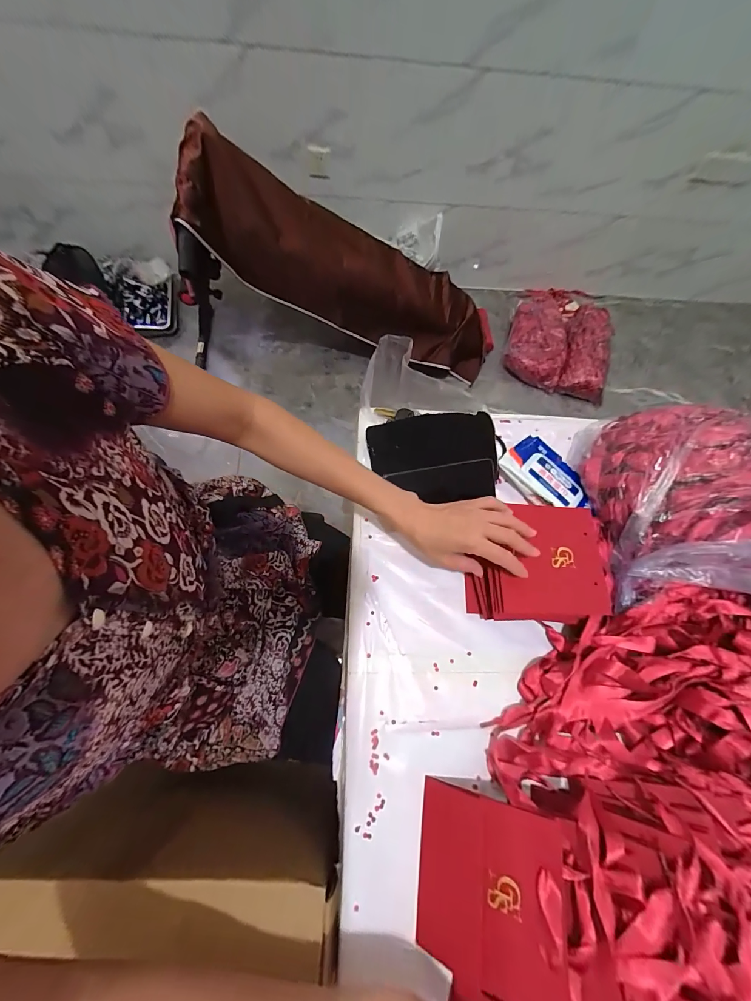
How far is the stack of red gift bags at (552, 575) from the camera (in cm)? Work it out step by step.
Endpoints: (464, 579), (609, 579)
Physical size ≈ 19.4 cm
Size in the image = 609 − 464 = 145 px
Focal length ≈ 340 px
Depth = focal length × physical size / size in the image = 340 × 19.4 / 145 = 45.5 cm
